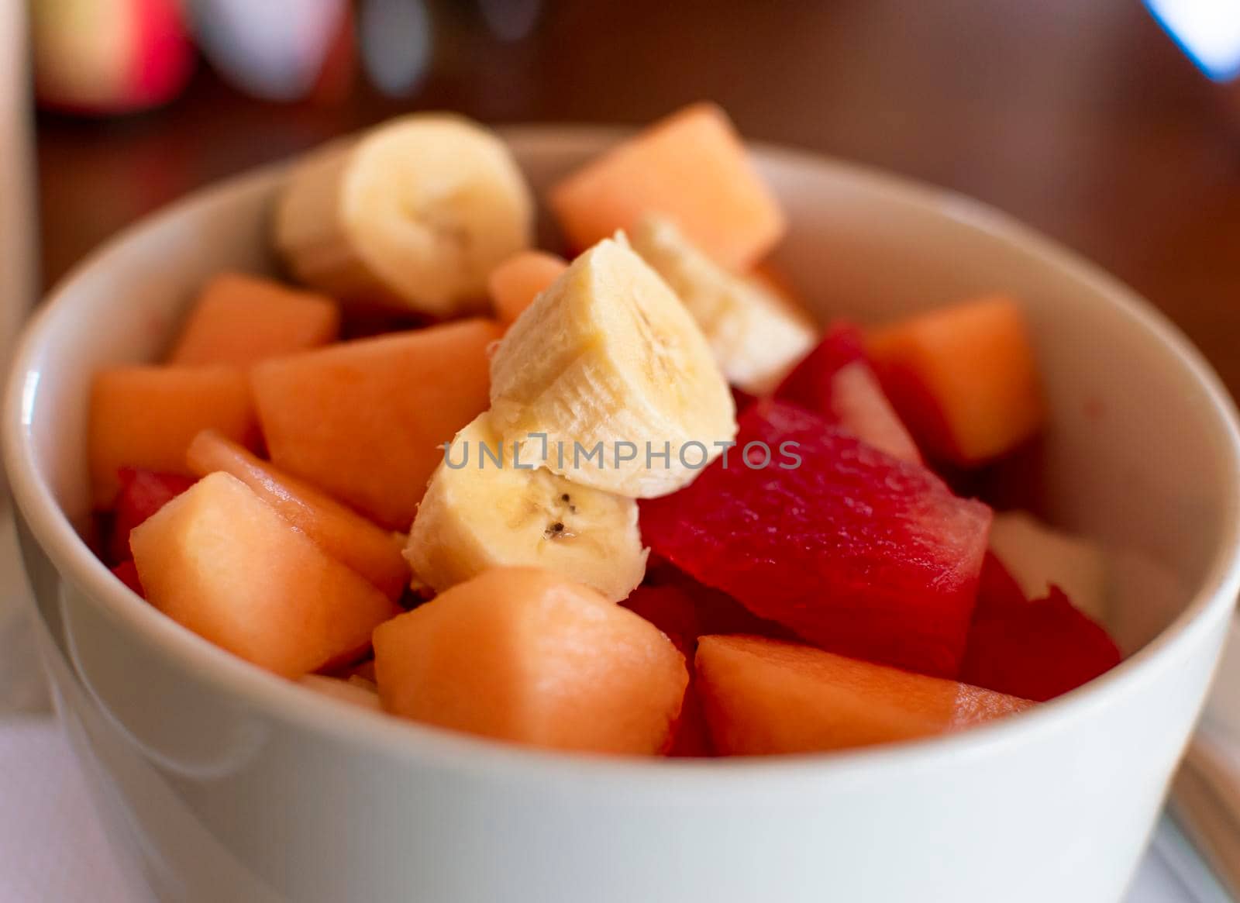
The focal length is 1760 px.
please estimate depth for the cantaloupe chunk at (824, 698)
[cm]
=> I'd say 18.2 cm.
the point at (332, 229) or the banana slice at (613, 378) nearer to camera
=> the banana slice at (613, 378)
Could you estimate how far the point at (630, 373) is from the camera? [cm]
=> That's 20.0 cm.
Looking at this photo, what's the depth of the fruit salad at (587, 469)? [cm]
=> Its depth is about 20.0 cm.
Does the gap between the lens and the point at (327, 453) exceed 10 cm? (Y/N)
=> Y
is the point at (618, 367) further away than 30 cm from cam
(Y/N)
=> N
